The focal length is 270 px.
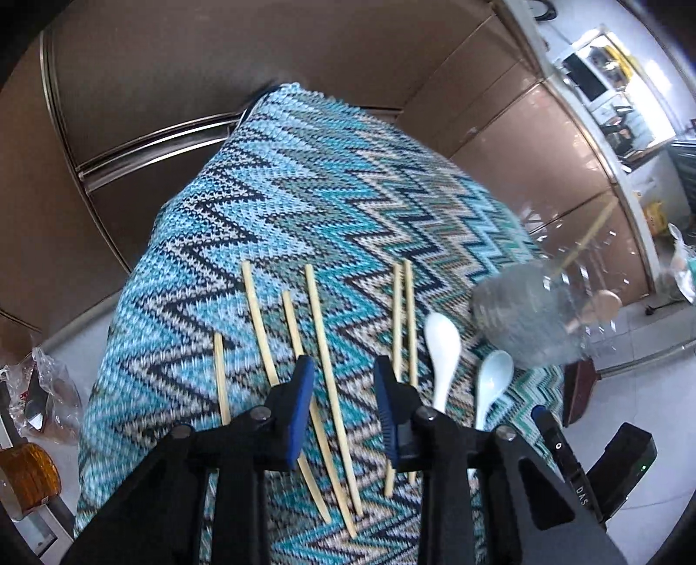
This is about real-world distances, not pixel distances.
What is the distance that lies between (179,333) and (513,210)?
1.14 m

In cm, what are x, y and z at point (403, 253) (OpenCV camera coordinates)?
(5.5, -3.6, 24.4)

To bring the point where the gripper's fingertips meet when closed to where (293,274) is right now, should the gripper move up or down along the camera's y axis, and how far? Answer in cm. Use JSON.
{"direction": "up", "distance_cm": 4.8}

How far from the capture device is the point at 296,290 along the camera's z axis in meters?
0.19

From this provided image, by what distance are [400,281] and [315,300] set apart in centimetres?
8.0

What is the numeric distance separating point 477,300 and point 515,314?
4.8 cm

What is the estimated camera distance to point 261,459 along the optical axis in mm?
62

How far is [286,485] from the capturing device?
0.456 ft

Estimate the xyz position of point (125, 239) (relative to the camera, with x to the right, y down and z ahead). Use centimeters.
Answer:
(-34.6, -8.4, 31.0)

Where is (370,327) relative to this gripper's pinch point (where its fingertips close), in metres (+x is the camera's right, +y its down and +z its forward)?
(0.020, -0.008, 0.074)

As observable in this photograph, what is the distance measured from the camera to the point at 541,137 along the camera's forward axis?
64.7 cm

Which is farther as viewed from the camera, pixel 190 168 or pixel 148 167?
pixel 190 168

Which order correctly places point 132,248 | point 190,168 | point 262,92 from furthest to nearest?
1. point 132,248
2. point 190,168
3. point 262,92

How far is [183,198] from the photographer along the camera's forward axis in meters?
0.17

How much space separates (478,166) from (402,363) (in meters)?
1.04

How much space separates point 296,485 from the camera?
141 mm

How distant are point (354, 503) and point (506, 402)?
8.27 inches

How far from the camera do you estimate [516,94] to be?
0.59 meters

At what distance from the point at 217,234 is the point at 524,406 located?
1.276ft

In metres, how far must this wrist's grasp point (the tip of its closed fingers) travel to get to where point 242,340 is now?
0.07

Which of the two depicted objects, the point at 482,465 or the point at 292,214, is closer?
the point at 482,465

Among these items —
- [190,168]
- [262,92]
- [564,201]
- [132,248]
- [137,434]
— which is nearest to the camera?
[137,434]

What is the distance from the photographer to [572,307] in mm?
173

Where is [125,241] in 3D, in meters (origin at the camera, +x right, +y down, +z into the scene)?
(-0.350, -0.082, 0.313)

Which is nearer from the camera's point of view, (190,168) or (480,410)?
(480,410)

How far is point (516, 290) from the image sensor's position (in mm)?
212

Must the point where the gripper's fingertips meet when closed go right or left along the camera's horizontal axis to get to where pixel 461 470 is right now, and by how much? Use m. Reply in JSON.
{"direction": "right", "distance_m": 0.031}
